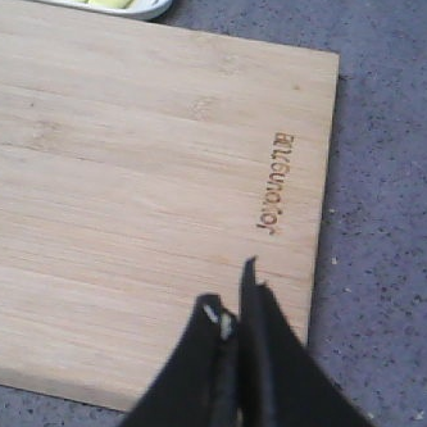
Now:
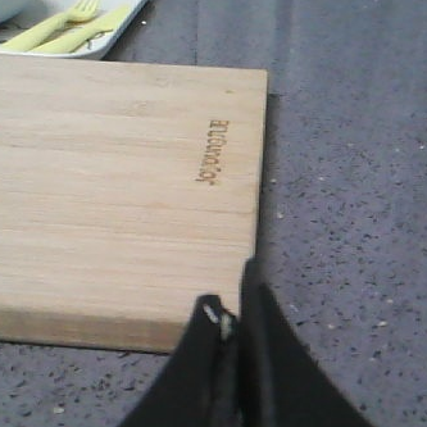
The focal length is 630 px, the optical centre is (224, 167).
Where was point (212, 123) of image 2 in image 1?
[276, 138]
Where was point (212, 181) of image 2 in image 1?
[272, 228]
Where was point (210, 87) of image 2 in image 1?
[278, 79]
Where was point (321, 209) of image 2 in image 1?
[376, 255]
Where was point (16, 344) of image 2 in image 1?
[86, 405]
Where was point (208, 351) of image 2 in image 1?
on the gripper
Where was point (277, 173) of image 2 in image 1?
[336, 199]
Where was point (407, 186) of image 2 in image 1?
out of view
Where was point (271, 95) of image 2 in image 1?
[339, 77]
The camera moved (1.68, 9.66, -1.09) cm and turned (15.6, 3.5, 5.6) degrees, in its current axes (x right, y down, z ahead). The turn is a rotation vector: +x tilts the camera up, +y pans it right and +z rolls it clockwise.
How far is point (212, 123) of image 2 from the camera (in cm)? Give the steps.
Same point in image 1: (276, 138)
Lens distortion: small
With the camera's turn undone = (276, 138) rotated by (-15.6, -3.5, -5.6) degrees = (243, 308)
Shift in y = 308 - 123 = 185 px
Pixels from centre = 308 - 167 = 141 px
Depth = (focal length * move down - pixels from centre * move ahead) / shift = (630 * 9.66 - 141 * (-1.09)) / 185 = (6085.8 - (-153.69)) / 185 = 6239.49 / 185 = 33.7 cm
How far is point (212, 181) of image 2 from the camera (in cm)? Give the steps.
Same point in image 1: (272, 228)
Lens distortion: small
With the camera's turn undone = (272, 228) rotated by (-15.6, -3.5, -5.6) degrees = (250, 406)
Shift in y = 406 - 181 = 225 px
Pixels from centre = 406 - 167 = 239 px
Depth = (focal length * move down - pixels from centre * move ahead) / shift = (630 * 9.66 - 239 * (-1.09)) / 225 = (6085.8 - (-260.51)) / 225 = 6346.31 / 225 = 28.2 cm
